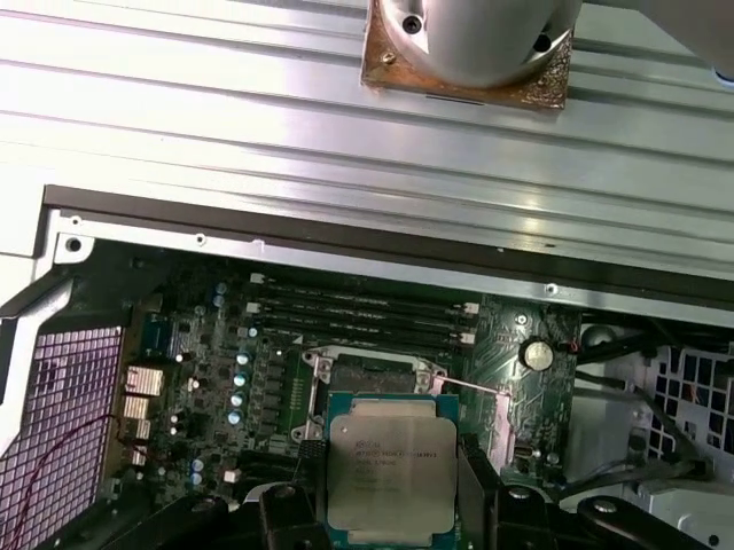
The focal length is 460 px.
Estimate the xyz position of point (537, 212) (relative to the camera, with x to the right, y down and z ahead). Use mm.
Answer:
(133, -52, 351)

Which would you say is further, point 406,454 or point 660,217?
point 660,217

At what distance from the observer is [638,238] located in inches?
13.79

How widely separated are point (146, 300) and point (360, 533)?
0.708 feet

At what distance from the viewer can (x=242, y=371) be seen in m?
0.320

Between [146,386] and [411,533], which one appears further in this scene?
[146,386]

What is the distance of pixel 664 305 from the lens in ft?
0.577

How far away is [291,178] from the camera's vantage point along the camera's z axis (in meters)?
0.352

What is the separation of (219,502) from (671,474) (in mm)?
260

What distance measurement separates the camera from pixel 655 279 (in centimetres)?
17.6

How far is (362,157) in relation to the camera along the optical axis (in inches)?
13.88

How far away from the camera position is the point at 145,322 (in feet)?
1.022

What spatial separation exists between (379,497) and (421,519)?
1.6 cm

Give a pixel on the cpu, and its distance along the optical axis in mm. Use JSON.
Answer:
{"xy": [390, 470], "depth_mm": 151}

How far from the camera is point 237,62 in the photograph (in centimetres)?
35.5

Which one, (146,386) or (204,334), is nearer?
(146,386)

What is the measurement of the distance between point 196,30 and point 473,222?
26.5 cm

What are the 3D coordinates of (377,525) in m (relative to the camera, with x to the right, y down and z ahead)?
(0.004, 0.082, 0.151)
